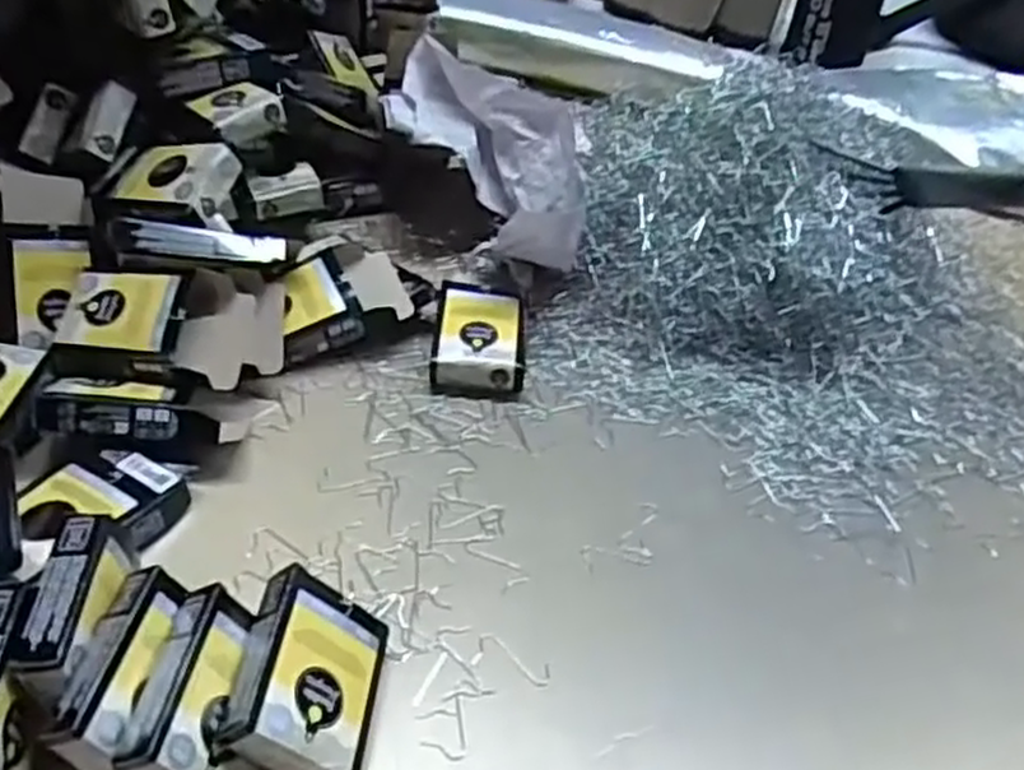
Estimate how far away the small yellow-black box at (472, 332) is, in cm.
55.9
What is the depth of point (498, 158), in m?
0.582
